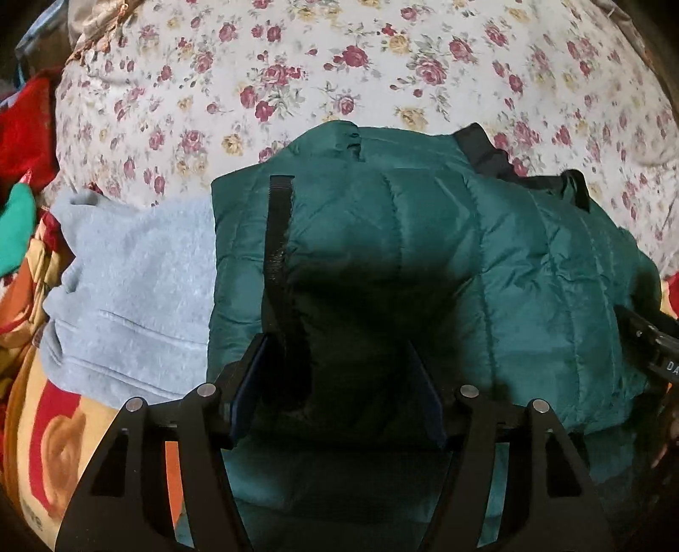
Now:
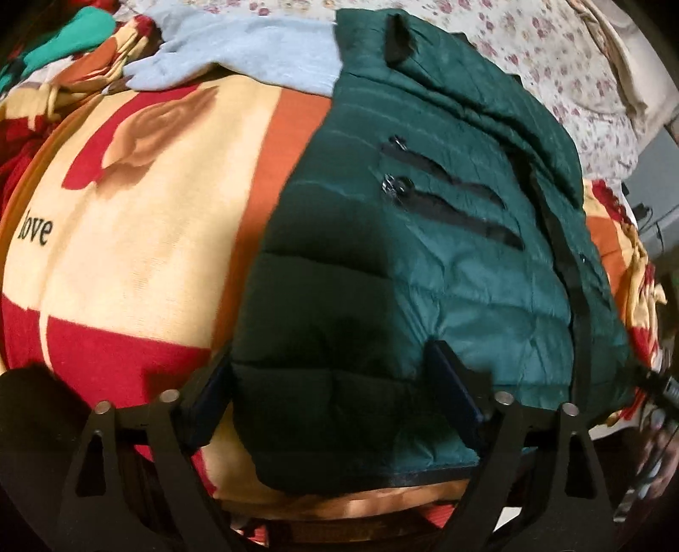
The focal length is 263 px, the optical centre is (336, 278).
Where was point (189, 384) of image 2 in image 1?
on the gripper
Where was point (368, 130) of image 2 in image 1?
out of view
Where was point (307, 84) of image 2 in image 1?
hidden
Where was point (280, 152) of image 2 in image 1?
out of view
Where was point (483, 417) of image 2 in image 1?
on the gripper
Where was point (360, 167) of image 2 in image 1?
out of view
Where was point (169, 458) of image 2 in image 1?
on the gripper
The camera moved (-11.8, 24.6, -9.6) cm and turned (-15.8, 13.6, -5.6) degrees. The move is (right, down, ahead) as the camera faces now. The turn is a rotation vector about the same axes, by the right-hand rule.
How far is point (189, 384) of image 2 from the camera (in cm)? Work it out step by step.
Same point in image 1: it moves with the camera, so can't triangulate
Depth ≈ 7.3 cm
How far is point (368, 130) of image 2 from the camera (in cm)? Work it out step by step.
Same point in image 1: out of view, so can't triangulate
Depth ≈ 15.6 cm
